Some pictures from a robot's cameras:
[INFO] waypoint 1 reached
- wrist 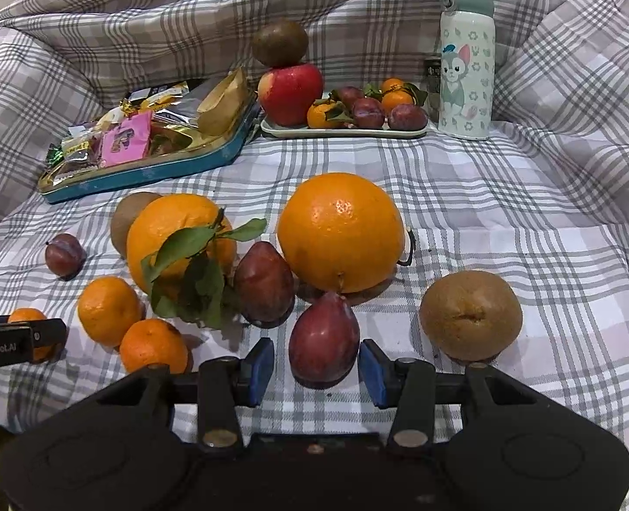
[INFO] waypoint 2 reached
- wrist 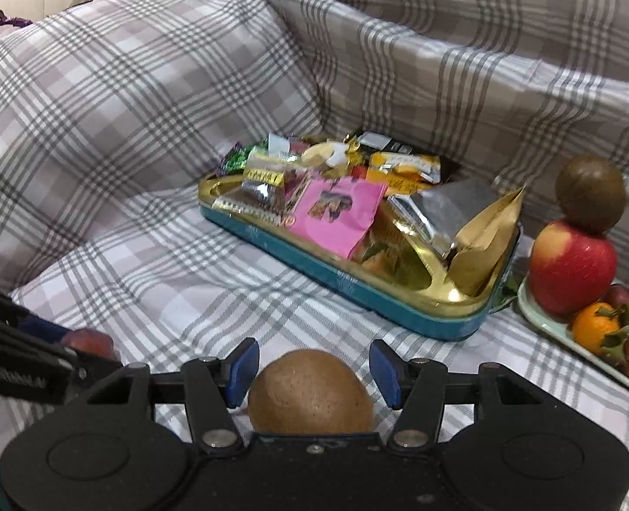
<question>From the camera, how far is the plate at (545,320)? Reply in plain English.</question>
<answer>I'd say 0.196 meters.</answer>
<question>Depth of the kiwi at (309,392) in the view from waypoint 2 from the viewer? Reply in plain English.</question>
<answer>Estimated at 0.125 meters.</answer>
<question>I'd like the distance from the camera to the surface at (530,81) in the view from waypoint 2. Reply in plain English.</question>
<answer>It's about 0.201 meters away.</answer>
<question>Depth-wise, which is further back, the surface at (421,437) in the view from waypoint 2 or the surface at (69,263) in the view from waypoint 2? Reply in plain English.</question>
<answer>The surface at (69,263) in the view from waypoint 2, I'd say.</answer>
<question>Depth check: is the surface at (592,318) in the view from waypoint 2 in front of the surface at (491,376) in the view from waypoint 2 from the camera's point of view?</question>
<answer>nope</answer>
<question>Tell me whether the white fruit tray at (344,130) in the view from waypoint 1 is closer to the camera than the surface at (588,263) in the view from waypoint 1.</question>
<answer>nope</answer>
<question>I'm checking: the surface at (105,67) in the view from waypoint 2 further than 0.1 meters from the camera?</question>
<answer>yep</answer>
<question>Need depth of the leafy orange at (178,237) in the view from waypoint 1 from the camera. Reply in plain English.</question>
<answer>Its depth is about 0.139 meters.</answer>
